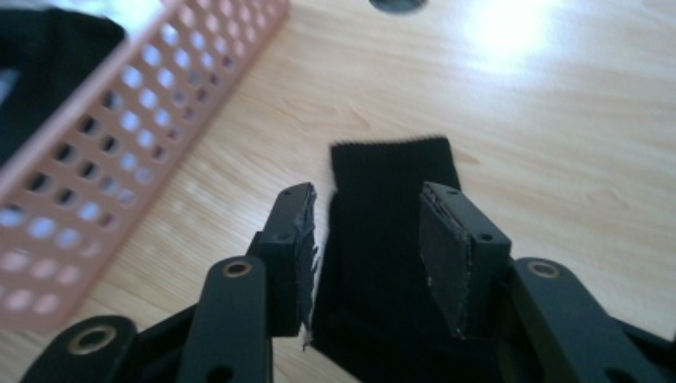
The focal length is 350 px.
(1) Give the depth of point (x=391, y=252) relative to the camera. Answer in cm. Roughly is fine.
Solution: 19 centimetres.
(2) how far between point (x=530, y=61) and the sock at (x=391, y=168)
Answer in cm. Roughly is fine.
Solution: 13 centimetres.
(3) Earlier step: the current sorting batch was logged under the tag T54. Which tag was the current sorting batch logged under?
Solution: The batch was logged under the tag T54.
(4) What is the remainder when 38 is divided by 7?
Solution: The remainder is 3
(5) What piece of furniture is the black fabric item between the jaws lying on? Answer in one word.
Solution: Table
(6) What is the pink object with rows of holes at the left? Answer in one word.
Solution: Basket
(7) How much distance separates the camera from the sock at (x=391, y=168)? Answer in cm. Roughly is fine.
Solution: 21 centimetres.
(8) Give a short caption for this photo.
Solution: Gripper over a black sock
